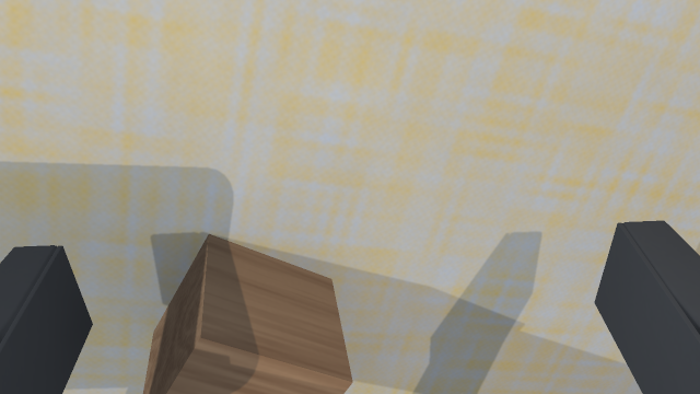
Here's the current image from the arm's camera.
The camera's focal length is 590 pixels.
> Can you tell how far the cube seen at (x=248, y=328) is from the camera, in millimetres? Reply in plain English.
The camera is separated from the cube seen at (x=248, y=328) by 94 millimetres.
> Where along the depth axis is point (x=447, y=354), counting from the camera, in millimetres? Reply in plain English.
Looking through the camera, point (x=447, y=354) is about 137 millimetres away.
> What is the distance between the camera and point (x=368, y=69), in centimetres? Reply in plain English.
Point (x=368, y=69) sits 9.8 centimetres from the camera.
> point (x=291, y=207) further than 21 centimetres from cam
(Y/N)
N
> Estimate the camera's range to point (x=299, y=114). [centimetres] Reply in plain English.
Point (x=299, y=114) has a depth from the camera of 10.0 centimetres.
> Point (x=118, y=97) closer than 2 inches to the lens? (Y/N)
N
